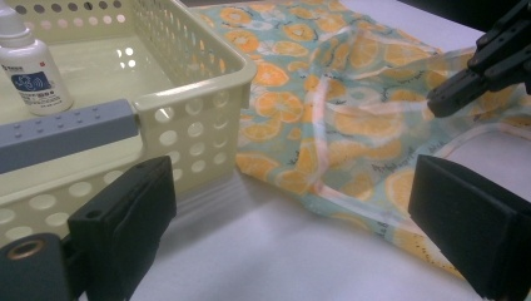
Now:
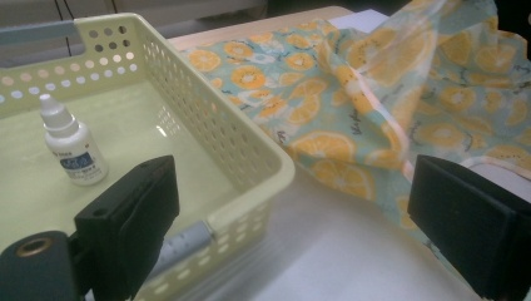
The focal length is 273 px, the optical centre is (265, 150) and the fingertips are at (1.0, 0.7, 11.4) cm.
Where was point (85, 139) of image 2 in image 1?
[40, 56]
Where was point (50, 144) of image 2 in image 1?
[0, 55]
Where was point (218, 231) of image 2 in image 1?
[144, 113]
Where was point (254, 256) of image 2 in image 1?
[214, 196]
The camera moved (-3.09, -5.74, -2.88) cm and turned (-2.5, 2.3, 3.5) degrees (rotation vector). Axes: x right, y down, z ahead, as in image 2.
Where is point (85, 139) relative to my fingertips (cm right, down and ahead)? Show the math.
Same point in image 1: (40, 56)
Lens distortion: small
Corrected for the turn = (40, 56) rotated by (2.5, -2.3, -3.5) degrees = (11, 54)
Parallax in y = 54 - 139 = -85 px
Pixels from centre = 54 - 150 = -96 px
Depth = (focal length × move down - pixels from centre × move ahead) / parallax = (273 × (-5.74) - (-96) × (-2.88)) / (-85) = (-1567.02 - 276.48) / (-85) = -1843.5 / (-85) = 21.7 cm
Right of the camera ≈ -14.5 cm
Down from the camera ≈ -0.9 cm
From the fingertips = (right, down, depth) - fingertips = (-14.5, -0.9, 21.7) - (1.0, 0.7, 11.4) = (-15.5, -1.6, 10.3) cm
Between the fingers? no
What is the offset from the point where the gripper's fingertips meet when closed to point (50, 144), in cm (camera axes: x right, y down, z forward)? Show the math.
Same point in image 1: (0, 55)
Lens distortion: small
Corrected for the turn = (0, 55) rotated by (2.5, -2.3, -3.5) degrees = (-33, 55)
Parallax in y = 55 - 144 = -89 px
Pixels from centre = 55 - 150 = -95 px
Depth = (focal length × move down - pixels from centre × move ahead) / parallax = (273 × (-5.74) - (-95) × (-2.88)) / (-89) = (-1567.02 - 273.6) / (-89) = -1840.62 / (-89) = 20.7 cm
Right of the camera ≈ -16.5 cm
Down from the camera ≈ -0.5 cm
From the fingertips = (right, down, depth) - fingertips = (-16.5, -0.5, 20.7) - (1.0, 0.7, 11.4) = (-17.5, -1.2, 9.3) cm
Between the fingers? no
